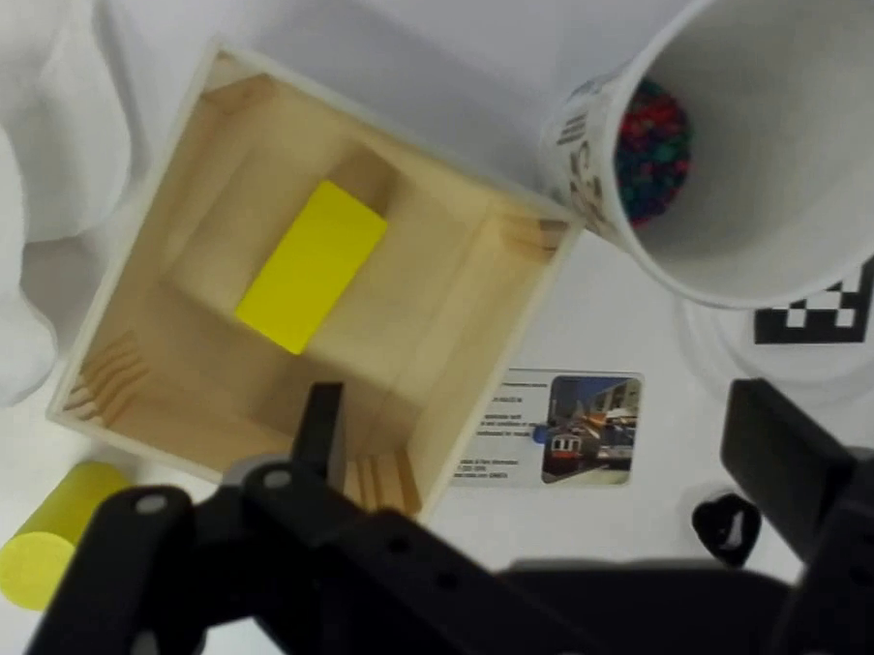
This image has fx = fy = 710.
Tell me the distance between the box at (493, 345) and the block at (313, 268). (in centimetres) ~7.1 cm
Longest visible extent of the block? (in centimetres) ~6.1 cm
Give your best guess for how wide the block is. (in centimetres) ~2.9 cm
